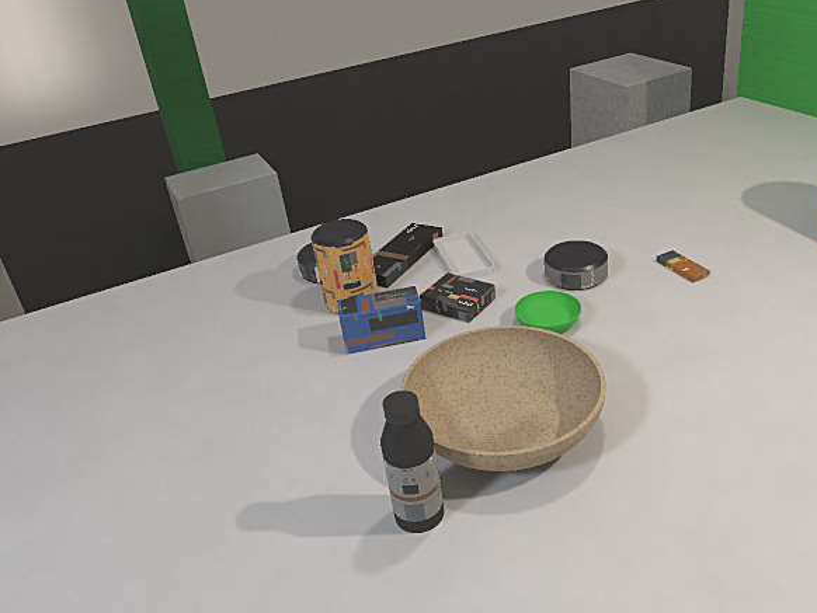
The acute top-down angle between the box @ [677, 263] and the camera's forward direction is 19 deg.
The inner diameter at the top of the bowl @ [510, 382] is 197 mm.
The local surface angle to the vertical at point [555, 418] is 88 deg.
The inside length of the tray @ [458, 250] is 119 mm.
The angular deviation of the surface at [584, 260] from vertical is 88 deg.
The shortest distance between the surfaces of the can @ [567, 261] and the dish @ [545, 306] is 37 mm.
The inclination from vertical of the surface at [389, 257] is 90 deg.
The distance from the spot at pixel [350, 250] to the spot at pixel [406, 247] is 170 mm.
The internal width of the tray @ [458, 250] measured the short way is 57 mm.
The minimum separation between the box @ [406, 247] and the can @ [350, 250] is 9 mm.
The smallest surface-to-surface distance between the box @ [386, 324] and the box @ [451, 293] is 24 mm.
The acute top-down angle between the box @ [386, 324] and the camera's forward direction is 86 deg.
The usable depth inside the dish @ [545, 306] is 17 mm.
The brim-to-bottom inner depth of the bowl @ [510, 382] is 53 mm.
